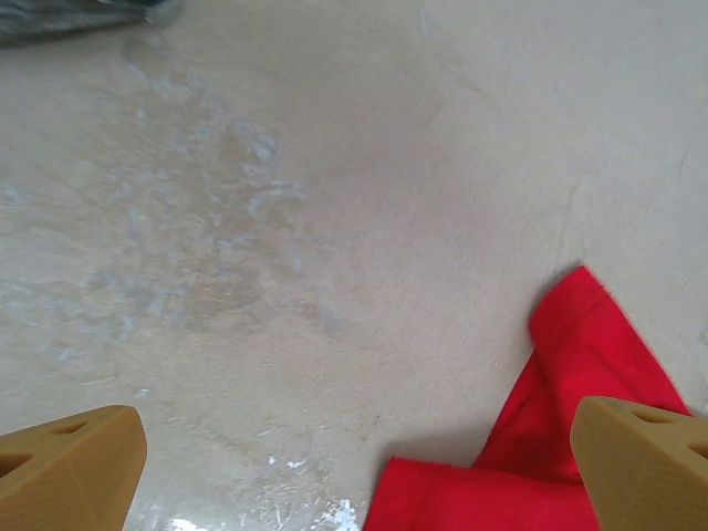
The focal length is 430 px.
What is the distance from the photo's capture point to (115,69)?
0.565ft

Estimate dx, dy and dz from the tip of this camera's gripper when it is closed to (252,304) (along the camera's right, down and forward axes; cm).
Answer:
(-4.1, -1.7, 8.6)

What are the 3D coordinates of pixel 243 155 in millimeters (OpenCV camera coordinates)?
(-45, -45, 182)

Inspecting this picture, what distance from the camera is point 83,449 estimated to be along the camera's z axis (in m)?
0.075

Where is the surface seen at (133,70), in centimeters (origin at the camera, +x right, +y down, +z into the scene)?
(-8.8, -7.8, 17.4)

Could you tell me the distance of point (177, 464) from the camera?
0.170 m

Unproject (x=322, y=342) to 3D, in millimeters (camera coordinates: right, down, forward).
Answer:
(-12, 34, 186)

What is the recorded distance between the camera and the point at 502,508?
0.181 m

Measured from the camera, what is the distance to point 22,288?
6.32 inches

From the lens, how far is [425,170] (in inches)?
7.92

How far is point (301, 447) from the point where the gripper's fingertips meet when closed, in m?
0.100

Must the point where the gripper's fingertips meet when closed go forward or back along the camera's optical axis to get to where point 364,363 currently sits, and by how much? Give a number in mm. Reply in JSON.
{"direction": "forward", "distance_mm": 96}

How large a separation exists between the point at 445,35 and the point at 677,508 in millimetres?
205

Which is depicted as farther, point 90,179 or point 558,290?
point 558,290

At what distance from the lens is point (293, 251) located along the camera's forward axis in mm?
185

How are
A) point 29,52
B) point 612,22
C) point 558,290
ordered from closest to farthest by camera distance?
point 29,52 < point 558,290 < point 612,22

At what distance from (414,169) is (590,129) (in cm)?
10.3

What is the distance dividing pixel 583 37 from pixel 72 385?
291 mm

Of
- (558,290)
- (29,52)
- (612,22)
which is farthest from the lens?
(612,22)

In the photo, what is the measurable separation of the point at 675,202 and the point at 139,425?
0.902 ft

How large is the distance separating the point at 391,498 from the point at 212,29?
0.215m

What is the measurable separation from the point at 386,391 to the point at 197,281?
94mm

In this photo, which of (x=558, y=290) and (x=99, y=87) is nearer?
(x=99, y=87)

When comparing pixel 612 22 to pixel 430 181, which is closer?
pixel 430 181

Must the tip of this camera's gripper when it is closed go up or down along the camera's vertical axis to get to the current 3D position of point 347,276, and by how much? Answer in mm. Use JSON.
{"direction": "up", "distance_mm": 28}

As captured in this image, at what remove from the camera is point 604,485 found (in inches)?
3.29

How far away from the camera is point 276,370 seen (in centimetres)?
18.1
